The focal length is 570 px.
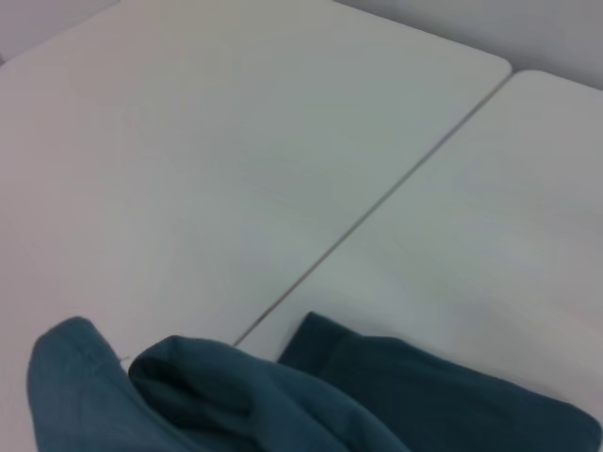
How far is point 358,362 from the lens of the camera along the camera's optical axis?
0.457m

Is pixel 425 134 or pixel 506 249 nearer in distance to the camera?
pixel 506 249

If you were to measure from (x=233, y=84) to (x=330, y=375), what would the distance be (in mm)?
420

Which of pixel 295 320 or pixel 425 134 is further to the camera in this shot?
pixel 425 134

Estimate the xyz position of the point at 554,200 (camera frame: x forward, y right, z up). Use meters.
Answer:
(0.552, 0.247, 0.029)

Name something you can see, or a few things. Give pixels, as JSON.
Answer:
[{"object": "blue shirt", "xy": [218, 395]}]

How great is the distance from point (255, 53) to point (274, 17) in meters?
0.091

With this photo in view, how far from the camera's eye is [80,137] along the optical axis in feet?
2.248

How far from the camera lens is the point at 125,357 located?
0.485 m

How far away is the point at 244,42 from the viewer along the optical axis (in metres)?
0.788

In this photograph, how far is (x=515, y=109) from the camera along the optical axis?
2.118 feet

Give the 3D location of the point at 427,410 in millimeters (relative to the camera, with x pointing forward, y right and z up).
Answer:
(427, 97, -133)

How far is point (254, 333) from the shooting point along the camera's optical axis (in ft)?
1.598

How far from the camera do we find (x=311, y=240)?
54.8cm

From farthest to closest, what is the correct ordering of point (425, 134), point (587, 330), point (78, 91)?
point (78, 91) > point (425, 134) > point (587, 330)

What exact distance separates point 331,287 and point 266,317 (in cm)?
6.4

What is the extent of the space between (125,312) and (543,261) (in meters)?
0.371

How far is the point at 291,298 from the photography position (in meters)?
0.506
